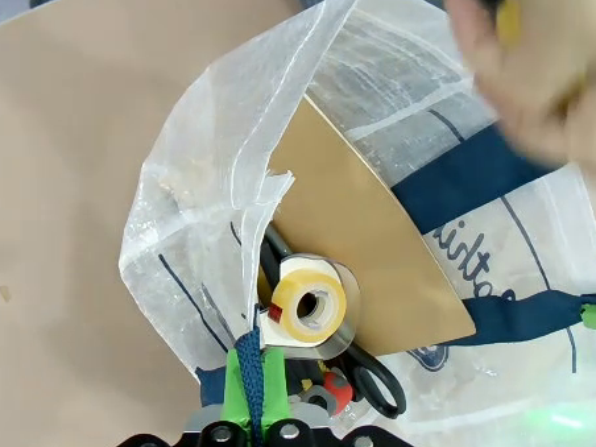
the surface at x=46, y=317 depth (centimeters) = 31
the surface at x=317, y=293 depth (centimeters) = 31
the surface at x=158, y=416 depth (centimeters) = 33
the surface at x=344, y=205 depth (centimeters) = 28
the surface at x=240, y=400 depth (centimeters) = 12
